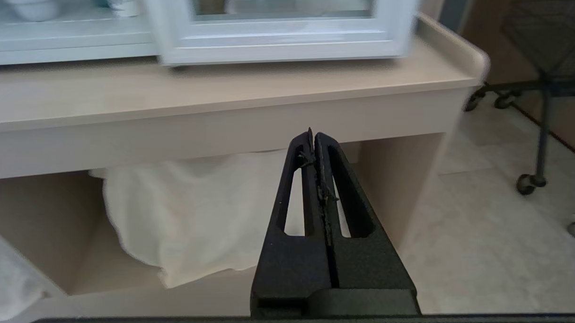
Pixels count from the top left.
Of the spot at <488, 234> and the spot at <173, 231>, the more distant from the viewpoint is the spot at <488, 234>.
Measured from the camera, the spot at <517, 287> is 110.1 cm away.
The spot at <485, 148> lies at roughly 155.8 cm from the camera.
Relative to the camera, the spot at <236, 247> sits at a depth of 72.1 cm.
Looking at the spot at <507, 135> and the spot at <303, 30>, the camera sits closer to the spot at <303, 30>.
The distance separating the spot at <485, 148> and the spot at <488, 234> is roughly 52.5 cm.
